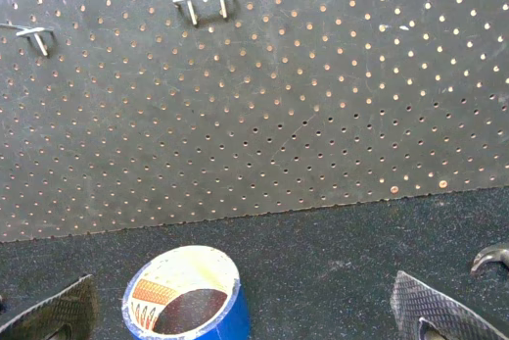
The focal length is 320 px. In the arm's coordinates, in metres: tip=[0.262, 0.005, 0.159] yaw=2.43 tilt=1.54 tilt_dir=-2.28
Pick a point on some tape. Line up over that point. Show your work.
Tape: at (186, 306)
Where the gripper would land: below the image
Gap right in the image ≈ -0.080 m
Gap up in the image ≈ 0.114 m
Image right, in the arm's axes = (cos(yaw), sin(yaw)) = (cos(2.43), sin(2.43)) = (-0.757, 0.653)
Image up, in the arm's axes = (-sin(yaw), cos(yaw)) = (-0.653, -0.757)
Move = gap right · image right + gap up · image up = -0.080 · (-0.757, 0.653) + 0.114 · (-0.653, -0.757) = (-0.014, -0.139) m
Target = tip + move = (0.262, 0.005) + (-0.014, -0.139) = (0.248, -0.134) m
Length of the move = √((-0.014)² + (-0.139)²) = 0.140 m
Lined up to begin with (within 0.02 m)? 0.140 ≥ 0.02, so no
